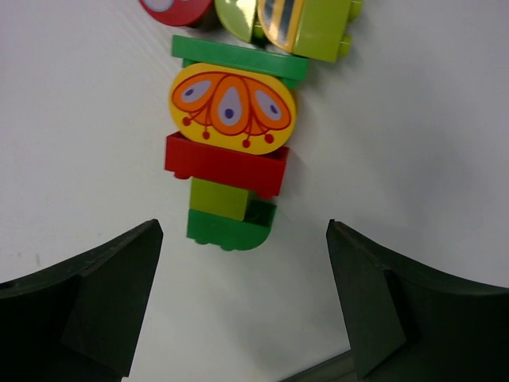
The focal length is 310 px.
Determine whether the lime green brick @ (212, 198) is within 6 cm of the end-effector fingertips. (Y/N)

Y

